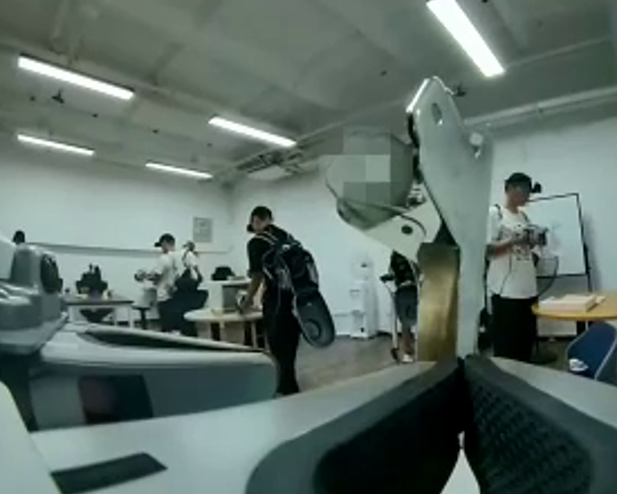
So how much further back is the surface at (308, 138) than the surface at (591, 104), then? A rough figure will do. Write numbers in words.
Eight feet
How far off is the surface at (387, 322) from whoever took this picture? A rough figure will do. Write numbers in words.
Seventeen feet
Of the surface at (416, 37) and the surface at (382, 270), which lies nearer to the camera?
The surface at (416, 37)
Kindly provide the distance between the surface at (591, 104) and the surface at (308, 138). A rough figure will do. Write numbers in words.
Thirteen feet
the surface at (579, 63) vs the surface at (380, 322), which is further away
The surface at (380, 322)
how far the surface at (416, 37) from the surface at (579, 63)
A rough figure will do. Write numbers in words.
Seven feet
